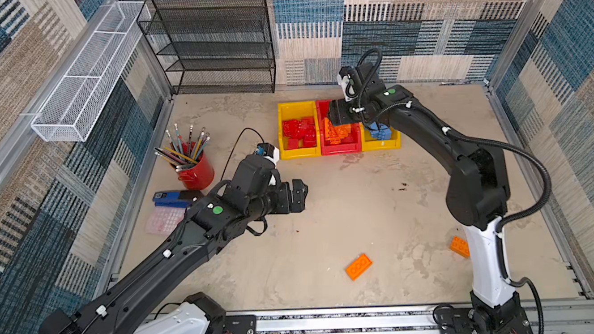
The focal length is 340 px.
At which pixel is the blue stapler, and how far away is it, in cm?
(167, 199), 92.4 cm
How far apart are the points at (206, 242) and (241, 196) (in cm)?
9.9
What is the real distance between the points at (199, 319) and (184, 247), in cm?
21.8
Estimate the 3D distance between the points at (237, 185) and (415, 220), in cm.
53.7
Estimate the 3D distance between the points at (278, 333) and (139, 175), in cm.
64.1
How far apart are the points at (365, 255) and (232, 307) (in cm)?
33.9
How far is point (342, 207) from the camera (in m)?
0.949
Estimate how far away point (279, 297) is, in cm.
79.5
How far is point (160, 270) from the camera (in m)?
0.464
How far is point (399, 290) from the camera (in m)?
0.809
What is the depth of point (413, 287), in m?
0.811
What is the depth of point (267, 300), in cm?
79.7
